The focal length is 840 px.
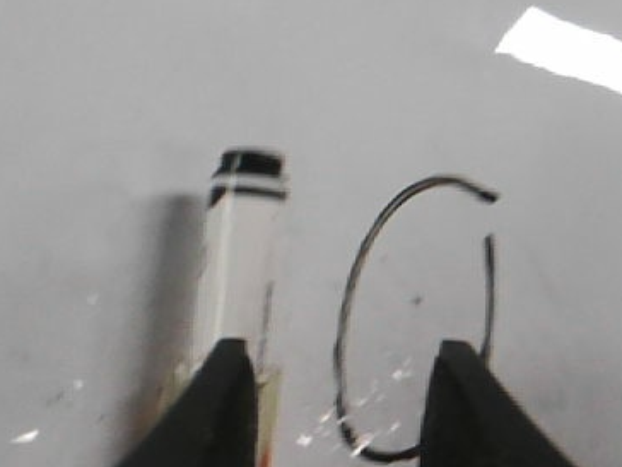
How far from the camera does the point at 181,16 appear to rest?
176 mm

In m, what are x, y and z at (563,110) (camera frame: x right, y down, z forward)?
(0.079, -0.038, 0.258)

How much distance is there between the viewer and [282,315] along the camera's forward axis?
0.19 meters

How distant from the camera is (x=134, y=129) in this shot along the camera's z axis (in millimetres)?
170

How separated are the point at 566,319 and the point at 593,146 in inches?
2.23

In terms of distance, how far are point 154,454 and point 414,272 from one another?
0.14 metres

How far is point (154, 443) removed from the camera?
0.285 feet

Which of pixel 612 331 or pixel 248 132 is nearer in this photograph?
pixel 248 132

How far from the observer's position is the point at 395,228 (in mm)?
214

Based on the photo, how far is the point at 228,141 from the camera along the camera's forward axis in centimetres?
18.3

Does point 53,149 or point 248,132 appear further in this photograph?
point 248,132

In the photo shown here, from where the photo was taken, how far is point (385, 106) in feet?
0.69

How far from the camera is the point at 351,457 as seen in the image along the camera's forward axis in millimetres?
204

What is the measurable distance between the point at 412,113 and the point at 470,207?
0.109 feet

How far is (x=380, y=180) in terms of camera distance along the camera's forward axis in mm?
211

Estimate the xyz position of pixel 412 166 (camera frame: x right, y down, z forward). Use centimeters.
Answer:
(2.7, -1.7, 21.8)

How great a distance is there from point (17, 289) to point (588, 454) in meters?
0.18

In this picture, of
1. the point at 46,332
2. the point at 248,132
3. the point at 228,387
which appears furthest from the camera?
the point at 248,132

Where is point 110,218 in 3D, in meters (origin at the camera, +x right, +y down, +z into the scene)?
(-0.039, -0.003, 0.168)

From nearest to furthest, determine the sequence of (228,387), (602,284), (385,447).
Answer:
(228,387), (385,447), (602,284)

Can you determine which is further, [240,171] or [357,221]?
[357,221]

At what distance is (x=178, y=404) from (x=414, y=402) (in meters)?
0.13
